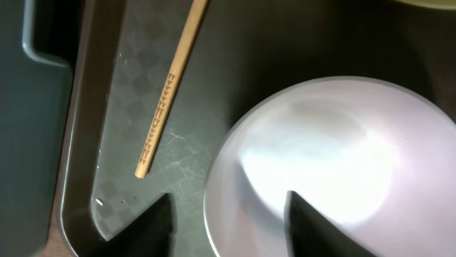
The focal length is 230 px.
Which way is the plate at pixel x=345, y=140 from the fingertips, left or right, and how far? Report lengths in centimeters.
Looks like 7.0 centimeters right.
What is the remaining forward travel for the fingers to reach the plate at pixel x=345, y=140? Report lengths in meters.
About 0.048 meters along the axis.
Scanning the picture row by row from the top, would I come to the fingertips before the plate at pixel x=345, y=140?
No.
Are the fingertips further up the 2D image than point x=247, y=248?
Yes.
